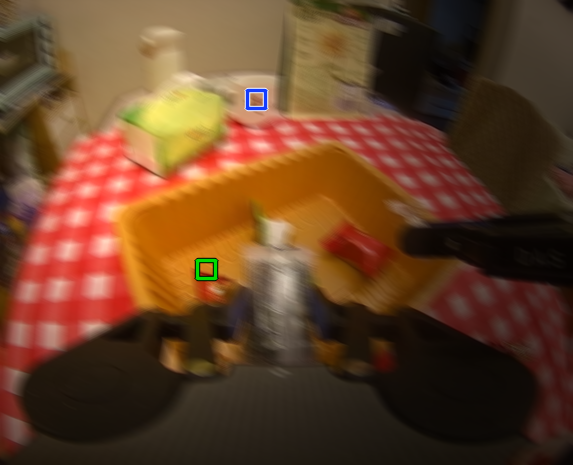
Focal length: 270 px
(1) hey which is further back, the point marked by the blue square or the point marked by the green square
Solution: The point marked by the blue square.
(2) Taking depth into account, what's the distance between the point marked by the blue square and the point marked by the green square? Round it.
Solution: 0.31 m.
